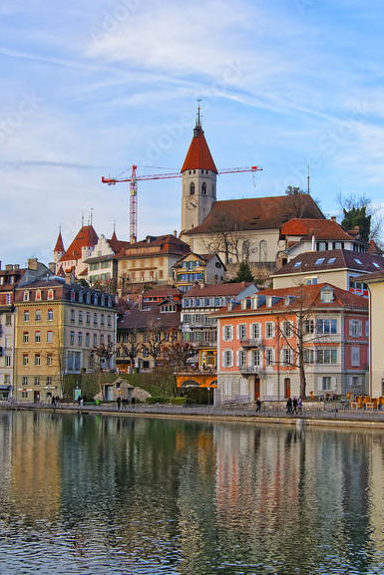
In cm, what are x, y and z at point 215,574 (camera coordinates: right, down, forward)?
(46, 551, 1645)

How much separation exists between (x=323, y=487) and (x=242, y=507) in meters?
4.81

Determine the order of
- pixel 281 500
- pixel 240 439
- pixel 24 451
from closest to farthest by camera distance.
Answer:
1. pixel 281 500
2. pixel 24 451
3. pixel 240 439

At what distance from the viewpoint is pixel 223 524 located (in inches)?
843

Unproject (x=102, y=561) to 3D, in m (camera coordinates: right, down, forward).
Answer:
(-1.83, 5.61, 17.68)

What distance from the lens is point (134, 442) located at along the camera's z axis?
4778cm

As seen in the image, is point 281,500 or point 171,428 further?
point 171,428

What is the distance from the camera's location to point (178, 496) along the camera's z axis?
26.4m

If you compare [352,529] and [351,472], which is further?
[351,472]

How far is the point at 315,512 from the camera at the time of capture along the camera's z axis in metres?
23.0

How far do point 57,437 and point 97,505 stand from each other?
2774 centimetres

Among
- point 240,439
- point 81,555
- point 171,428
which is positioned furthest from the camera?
point 171,428

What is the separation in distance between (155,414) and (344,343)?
17774 millimetres

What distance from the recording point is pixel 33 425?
218ft

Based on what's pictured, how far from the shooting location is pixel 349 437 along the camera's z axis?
4931 centimetres

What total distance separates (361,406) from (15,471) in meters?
37.6

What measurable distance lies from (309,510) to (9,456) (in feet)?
65.0

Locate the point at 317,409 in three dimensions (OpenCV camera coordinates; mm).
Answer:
(9725, 9441, 66469)

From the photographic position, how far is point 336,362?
7302cm

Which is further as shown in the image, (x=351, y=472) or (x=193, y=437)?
(x=193, y=437)

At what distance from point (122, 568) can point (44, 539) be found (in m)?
3.49

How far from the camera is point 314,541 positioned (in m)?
19.2

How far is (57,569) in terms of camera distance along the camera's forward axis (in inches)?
673
